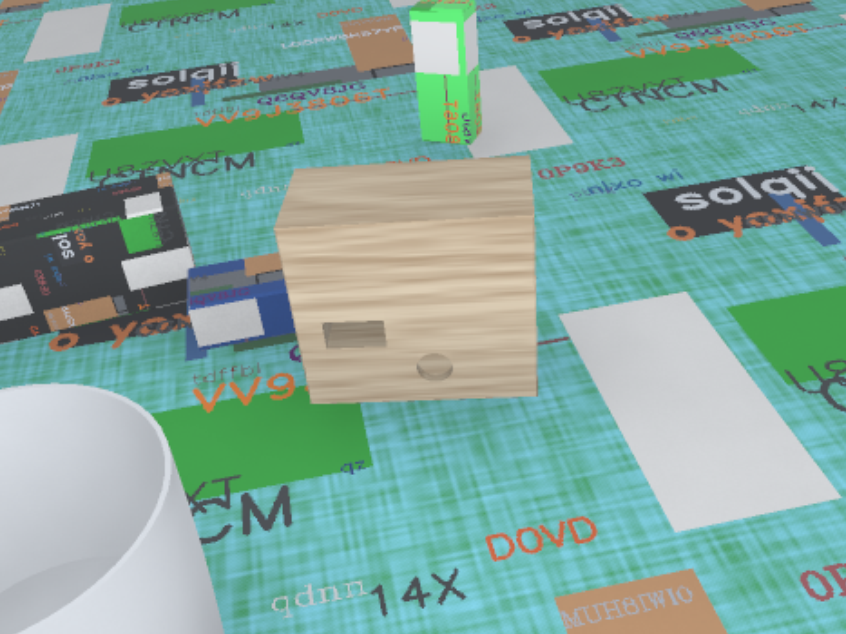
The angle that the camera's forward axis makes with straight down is 56°.
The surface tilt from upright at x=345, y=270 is 0°.
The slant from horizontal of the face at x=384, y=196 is 0°.
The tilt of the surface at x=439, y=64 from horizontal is 90°.
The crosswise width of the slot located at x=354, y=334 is 0.3 inches.
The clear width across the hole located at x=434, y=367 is 0.4 inches.
